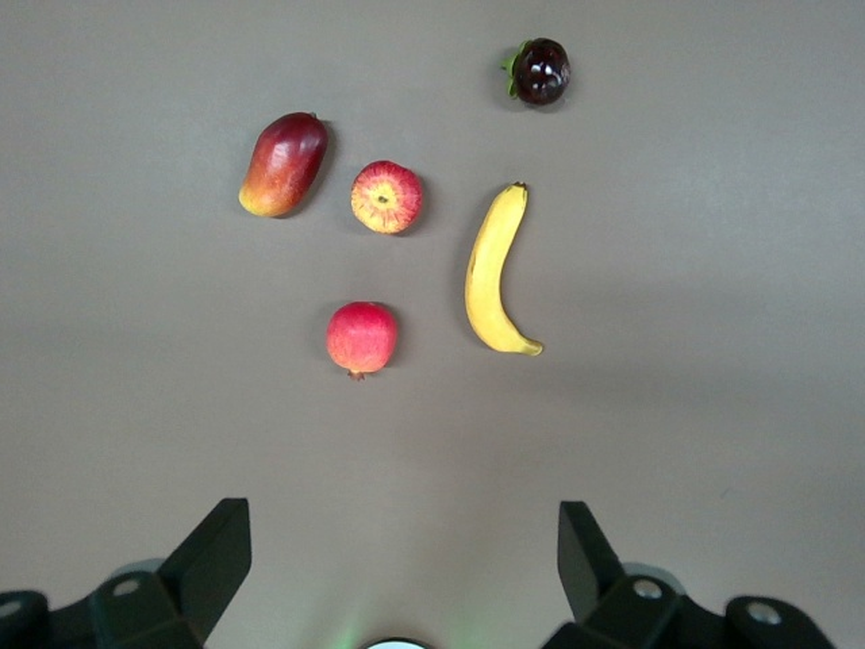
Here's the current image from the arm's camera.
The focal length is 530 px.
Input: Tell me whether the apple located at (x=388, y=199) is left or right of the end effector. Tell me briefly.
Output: Left.
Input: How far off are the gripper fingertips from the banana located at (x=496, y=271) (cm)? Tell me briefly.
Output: Close to 42.6 centimeters.
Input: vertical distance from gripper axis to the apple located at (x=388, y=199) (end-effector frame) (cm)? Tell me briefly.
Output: Just 16.1 centimeters up.
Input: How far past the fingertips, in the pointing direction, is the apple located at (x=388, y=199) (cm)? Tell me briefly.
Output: 37.8 centimeters or so.
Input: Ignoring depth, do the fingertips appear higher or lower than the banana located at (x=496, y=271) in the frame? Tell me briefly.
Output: In the frame, the fingertips appear lower than the banana located at (x=496, y=271).
